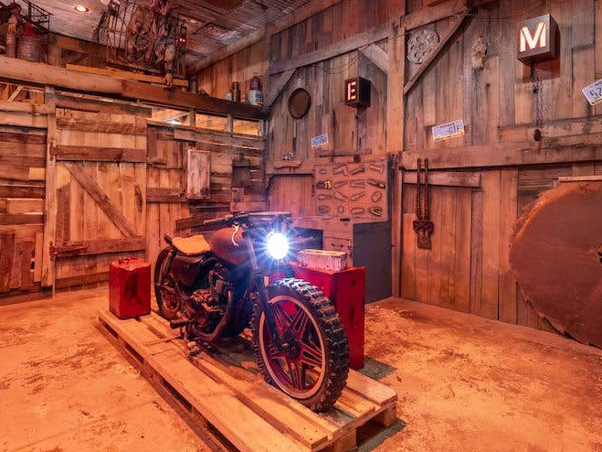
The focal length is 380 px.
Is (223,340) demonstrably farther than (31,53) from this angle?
No

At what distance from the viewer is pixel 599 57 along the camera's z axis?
396 cm

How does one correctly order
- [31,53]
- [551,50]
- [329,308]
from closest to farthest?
[329,308]
[551,50]
[31,53]

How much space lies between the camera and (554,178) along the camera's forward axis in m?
4.29

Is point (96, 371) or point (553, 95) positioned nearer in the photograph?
point (96, 371)

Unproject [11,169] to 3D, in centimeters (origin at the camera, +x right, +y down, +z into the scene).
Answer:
(-390, -77, 476)

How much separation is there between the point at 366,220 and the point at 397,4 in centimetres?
314

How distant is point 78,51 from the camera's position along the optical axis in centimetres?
835

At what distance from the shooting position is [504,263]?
471 centimetres

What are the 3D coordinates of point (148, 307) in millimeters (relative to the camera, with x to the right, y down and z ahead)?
(-1724, 884, 4216)

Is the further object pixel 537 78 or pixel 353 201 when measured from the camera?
pixel 353 201

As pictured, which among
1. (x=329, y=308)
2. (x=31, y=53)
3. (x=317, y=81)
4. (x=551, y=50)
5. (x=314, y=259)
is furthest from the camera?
(x=317, y=81)

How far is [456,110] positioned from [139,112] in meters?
4.72

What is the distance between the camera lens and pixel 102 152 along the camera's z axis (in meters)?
5.46

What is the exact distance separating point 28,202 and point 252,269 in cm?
400

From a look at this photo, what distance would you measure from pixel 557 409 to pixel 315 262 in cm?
194

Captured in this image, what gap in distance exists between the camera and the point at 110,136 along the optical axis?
18.2ft

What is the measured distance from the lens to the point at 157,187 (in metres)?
6.15

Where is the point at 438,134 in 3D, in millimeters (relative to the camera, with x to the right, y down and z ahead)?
(1788, -1255, 5124)

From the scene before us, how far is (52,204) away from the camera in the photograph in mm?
5114

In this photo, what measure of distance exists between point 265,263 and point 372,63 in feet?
14.0

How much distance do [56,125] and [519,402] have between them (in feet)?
19.9

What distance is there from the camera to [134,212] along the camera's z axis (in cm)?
591
